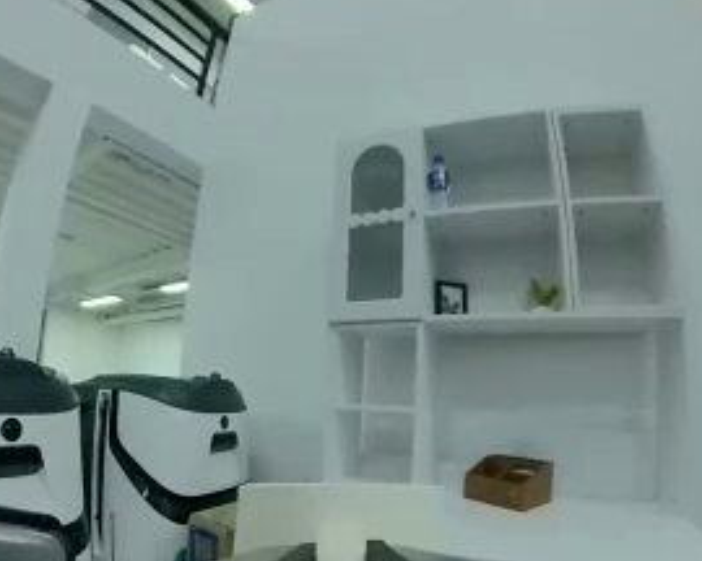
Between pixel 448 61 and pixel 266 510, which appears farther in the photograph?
pixel 448 61

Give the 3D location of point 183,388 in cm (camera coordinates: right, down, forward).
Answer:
(-56.9, 35.2, 122.9)

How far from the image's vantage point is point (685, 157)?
0.985 metres

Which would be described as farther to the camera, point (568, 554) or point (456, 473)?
point (456, 473)

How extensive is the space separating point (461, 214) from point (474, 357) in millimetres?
471

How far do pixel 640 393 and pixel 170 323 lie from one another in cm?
505.0

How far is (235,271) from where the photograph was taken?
74.66 inches

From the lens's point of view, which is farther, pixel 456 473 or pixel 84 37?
pixel 84 37

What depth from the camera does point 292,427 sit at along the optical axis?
1498 mm

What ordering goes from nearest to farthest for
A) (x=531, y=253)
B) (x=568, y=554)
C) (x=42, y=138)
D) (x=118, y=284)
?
(x=568, y=554)
(x=531, y=253)
(x=42, y=138)
(x=118, y=284)

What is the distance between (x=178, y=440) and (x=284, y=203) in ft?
3.766

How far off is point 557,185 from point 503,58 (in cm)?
79.3

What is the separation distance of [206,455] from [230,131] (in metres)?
1.811

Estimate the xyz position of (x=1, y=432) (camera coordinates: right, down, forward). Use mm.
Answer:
(-766, 298, 641)

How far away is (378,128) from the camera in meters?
1.689

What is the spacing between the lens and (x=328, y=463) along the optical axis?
1.089 meters

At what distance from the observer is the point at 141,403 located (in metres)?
1.139

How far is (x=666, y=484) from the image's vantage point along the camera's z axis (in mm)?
797

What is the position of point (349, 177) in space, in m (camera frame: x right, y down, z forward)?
(-0.004, -0.341, 1.308)

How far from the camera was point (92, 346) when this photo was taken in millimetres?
5381

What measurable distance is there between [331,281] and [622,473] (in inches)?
41.55

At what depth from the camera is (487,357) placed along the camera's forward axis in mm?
1241

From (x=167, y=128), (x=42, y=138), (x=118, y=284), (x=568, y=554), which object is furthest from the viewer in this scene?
(x=118, y=284)
